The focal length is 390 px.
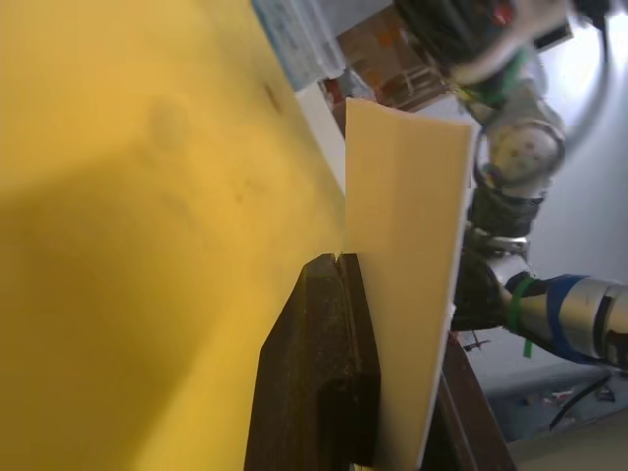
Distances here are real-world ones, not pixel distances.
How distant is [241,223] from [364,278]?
0.557ft

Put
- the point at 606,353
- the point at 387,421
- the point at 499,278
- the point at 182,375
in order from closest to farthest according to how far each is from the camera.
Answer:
the point at 387,421 → the point at 182,375 → the point at 606,353 → the point at 499,278

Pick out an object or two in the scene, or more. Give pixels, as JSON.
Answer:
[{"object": "matchbox", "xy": [407, 255]}]

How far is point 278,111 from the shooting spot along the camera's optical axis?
1.246 feet

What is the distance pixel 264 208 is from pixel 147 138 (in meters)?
0.100

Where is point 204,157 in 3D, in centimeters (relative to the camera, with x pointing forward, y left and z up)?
(22.3, 6.4, 4.5)

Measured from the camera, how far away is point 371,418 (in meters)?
0.061

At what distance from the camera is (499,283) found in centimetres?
41.7

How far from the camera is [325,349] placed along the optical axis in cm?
6.2

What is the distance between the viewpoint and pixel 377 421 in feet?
0.204

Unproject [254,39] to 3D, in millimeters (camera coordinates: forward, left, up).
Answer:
(395, 62, 201)

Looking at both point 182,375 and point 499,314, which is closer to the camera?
point 182,375

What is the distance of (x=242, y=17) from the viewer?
1.266 feet

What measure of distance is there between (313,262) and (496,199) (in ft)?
1.199

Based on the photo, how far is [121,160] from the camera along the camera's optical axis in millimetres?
163

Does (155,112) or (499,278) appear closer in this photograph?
(155,112)

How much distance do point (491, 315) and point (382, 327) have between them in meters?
0.412

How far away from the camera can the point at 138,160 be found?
0.173 metres
